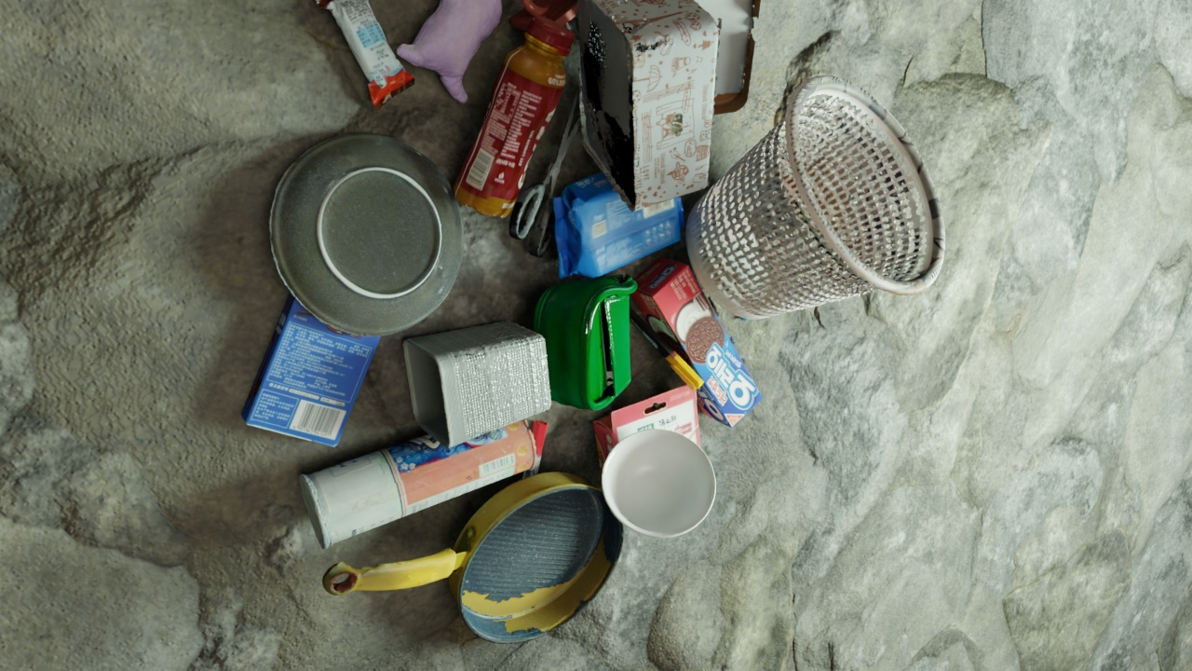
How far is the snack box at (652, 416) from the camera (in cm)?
96.5
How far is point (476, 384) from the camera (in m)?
0.771
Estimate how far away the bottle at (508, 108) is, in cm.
75.8
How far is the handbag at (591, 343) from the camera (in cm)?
87.0
